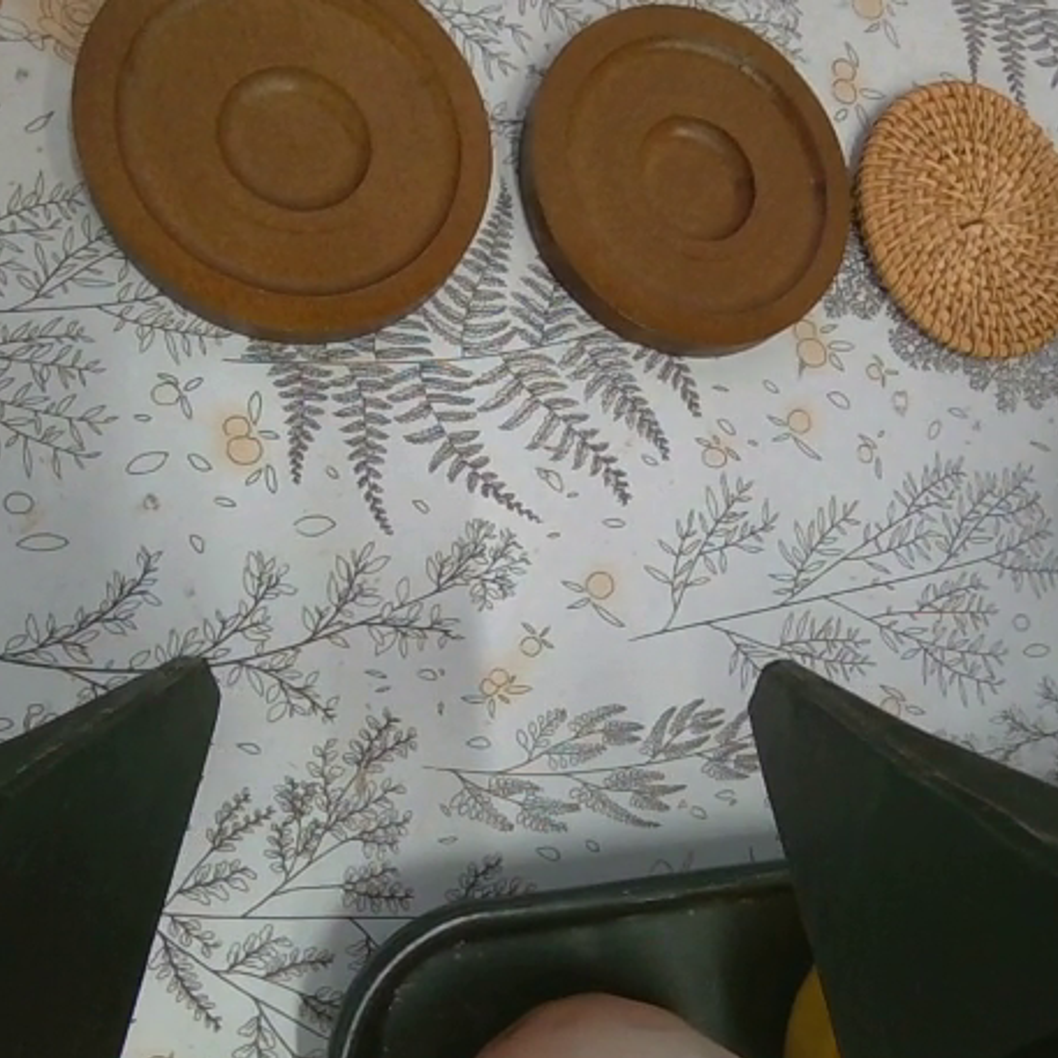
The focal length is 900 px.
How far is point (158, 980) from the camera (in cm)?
21.9
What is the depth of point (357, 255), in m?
0.241
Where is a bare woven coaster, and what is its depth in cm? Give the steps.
Pixel: (973, 218)
Edge pixels: (910, 96), (1036, 349)
Size in pixels = √((1036 - 910)² + (349 - 96)²) = 283 px
Actual size ≈ 9.7 cm
Depth = focal length · actual size / size in pixels = 900 · 9.7 / 283 = 30.8 cm
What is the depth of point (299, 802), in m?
0.232
